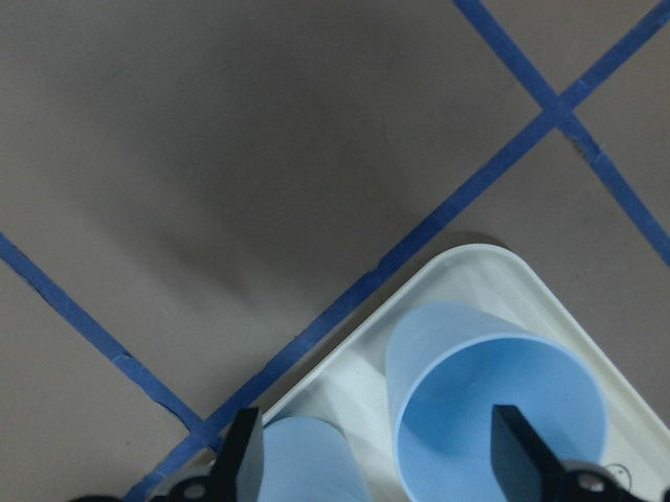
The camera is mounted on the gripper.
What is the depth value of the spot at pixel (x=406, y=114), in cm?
About 23.3cm.
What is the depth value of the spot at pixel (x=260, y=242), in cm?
About 23.7cm.
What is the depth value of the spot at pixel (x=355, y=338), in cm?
About 23.6cm.
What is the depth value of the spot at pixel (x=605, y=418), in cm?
About 16.9cm.
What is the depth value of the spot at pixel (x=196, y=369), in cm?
About 24.4cm.
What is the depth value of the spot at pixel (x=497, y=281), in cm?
About 24.5cm.
